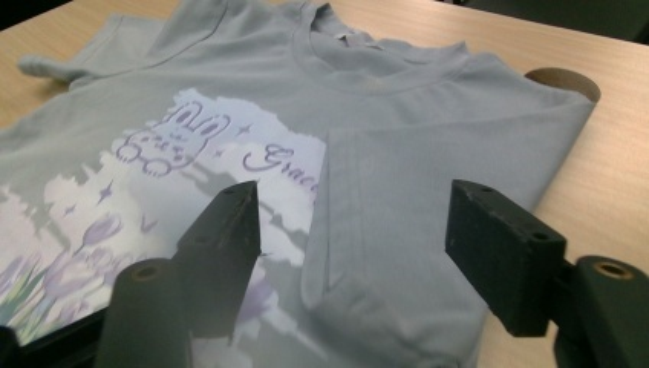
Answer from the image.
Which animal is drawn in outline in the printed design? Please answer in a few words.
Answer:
A cartoon rabbit
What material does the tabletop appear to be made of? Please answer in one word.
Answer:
Wood
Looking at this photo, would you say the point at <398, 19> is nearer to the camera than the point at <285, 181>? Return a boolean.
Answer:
false
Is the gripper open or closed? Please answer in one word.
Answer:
Open
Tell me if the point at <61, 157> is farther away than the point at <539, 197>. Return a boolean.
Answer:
true
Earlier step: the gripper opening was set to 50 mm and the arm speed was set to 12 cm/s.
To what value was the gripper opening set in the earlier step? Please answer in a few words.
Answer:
50 mm
